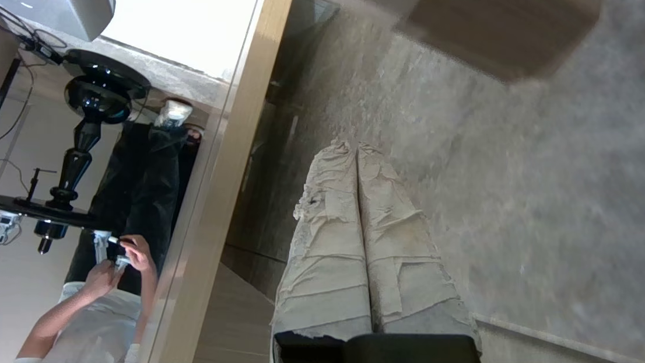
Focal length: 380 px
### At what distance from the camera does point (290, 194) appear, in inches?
Approximately 24.5 inches.

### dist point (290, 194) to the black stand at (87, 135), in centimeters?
Approximately 76.1 centimeters.

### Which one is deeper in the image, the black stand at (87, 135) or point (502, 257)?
The black stand at (87, 135).

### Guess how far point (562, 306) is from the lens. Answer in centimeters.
Approximately 15.9 centimeters.

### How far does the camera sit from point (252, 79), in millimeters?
Approximately 542 millimeters.

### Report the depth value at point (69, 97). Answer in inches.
Approximately 40.6 inches.

